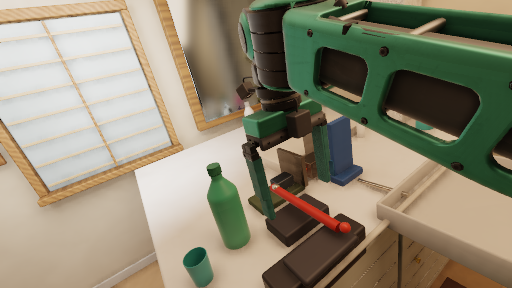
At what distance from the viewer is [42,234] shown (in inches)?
62.09

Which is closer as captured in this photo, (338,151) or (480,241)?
(480,241)

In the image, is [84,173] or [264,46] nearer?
[264,46]

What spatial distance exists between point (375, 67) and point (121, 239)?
7.482 feet

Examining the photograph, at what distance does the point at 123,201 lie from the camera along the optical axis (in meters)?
1.816

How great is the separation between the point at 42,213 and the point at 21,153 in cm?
46.6

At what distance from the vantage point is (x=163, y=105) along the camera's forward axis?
174.6cm

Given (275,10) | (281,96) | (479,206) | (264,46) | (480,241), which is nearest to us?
(275,10)

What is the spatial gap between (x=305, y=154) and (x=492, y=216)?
26.51 inches

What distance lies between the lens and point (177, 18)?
166.1cm

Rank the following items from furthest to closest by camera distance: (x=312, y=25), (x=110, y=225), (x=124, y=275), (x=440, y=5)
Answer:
(x=124, y=275), (x=110, y=225), (x=440, y=5), (x=312, y=25)

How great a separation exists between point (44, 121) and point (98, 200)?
2.213 ft

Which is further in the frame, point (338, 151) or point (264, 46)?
point (338, 151)

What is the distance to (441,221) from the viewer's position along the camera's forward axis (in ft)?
2.215

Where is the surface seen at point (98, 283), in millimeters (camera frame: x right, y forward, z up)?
(-1316, 1842, -1165)

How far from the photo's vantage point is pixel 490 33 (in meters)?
0.137

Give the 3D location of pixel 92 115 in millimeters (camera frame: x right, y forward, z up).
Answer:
(-1117, 1507, 195)

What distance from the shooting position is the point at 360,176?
37.49 inches

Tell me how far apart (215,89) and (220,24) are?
1.742 feet

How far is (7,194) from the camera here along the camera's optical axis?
1438mm

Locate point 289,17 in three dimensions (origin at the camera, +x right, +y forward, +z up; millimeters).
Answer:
(28, 182, 104)

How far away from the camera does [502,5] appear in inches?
37.73

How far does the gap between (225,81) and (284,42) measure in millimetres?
1848
